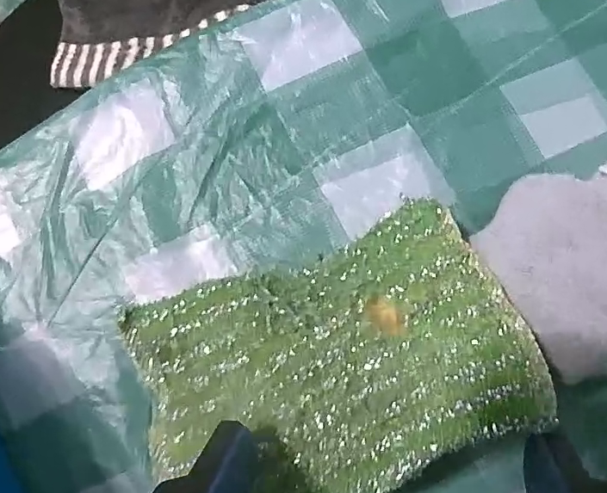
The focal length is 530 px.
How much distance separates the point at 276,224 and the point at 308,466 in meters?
0.07

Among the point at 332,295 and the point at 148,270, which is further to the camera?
the point at 148,270

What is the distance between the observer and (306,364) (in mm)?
131

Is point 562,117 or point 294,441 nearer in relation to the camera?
point 294,441

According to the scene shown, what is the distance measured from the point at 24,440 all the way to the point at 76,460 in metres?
0.02

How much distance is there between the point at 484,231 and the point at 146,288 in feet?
0.34

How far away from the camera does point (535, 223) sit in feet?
0.41

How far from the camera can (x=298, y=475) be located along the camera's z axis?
12.1cm

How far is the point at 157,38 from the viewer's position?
1.379 ft

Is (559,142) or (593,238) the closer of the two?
(593,238)

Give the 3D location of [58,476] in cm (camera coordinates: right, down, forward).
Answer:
(-8.8, 7.6, 15.8)

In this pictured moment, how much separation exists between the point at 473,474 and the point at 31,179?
184 millimetres

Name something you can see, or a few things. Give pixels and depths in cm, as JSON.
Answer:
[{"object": "green-checked plastic tablecloth", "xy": [605, 40], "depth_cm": 16.7}, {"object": "glittery green scrubbing cloth", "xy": [338, 350], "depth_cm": 13.0}]

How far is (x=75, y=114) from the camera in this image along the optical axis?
181 millimetres

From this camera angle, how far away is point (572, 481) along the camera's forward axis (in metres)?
0.08

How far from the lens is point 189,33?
41.2cm

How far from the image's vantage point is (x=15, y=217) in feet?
0.58

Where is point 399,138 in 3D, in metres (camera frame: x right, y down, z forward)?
(0.030, -0.035, 0.167)
